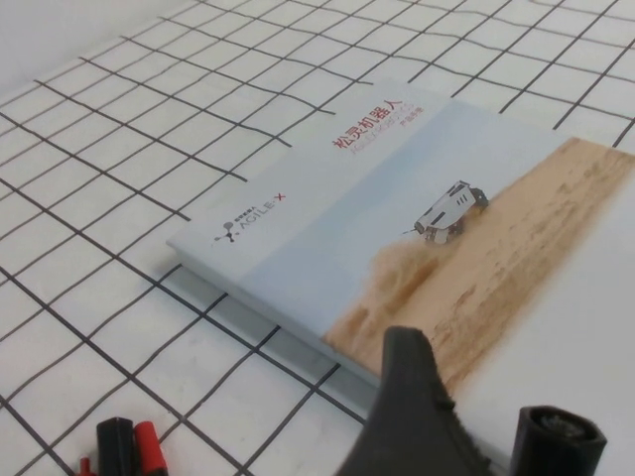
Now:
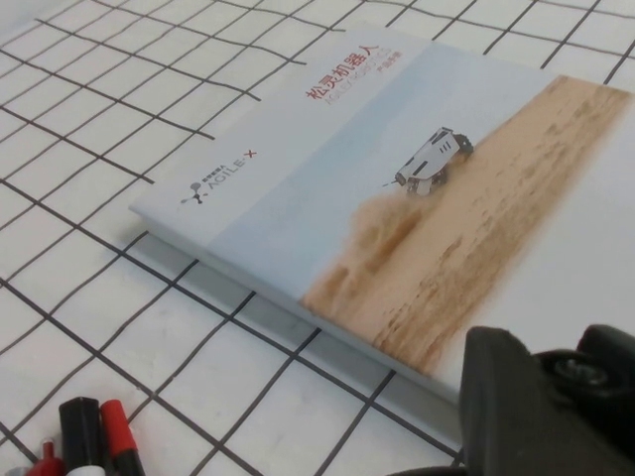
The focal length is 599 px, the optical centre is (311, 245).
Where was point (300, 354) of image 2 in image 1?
[320, 387]
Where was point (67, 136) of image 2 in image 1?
[108, 171]
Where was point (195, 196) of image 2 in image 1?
[228, 235]
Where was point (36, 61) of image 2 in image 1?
[79, 98]
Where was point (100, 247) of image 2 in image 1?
[137, 277]
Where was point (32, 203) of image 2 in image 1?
[73, 233]
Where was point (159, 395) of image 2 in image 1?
[188, 419]
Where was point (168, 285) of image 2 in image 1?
[198, 315]
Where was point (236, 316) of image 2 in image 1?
[261, 349]
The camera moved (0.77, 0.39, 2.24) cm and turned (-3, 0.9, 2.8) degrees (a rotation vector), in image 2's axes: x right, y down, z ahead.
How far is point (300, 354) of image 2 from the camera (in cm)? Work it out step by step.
In image 1: (320, 387)
Lens distortion: small
Without the rotation = (320, 387) rotated by (3, -0.9, -2.8) degrees = (317, 354)
Parallax in x = 317 - 300 = 17 px
Pixels from centre = 317 - 311 = 6 px
Depth = (focal length * move right - pixels from centre * move ahead) / parallax = (599 * 0.77 - 6 * 2.24) / 17 = (461.23 - 13.44) / 17 = 447.79 / 17 = 26.3 cm
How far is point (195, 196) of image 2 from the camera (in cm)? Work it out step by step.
In image 1: (228, 235)
Lens distortion: small
Without the rotation = (228, 235) rotated by (3, -0.9, -2.8) degrees = (217, 208)
Parallax in x = 217 - 195 = 22 px
Pixels from centre = 217 - 311 = -94 px
Depth = (focal length * move right - pixels from centre * move ahead) / parallax = (599 * 0.77 - (-94) * 2.24) / 22 = (461.23 - (-210.56)) / 22 = 671.79 / 22 = 30.5 cm
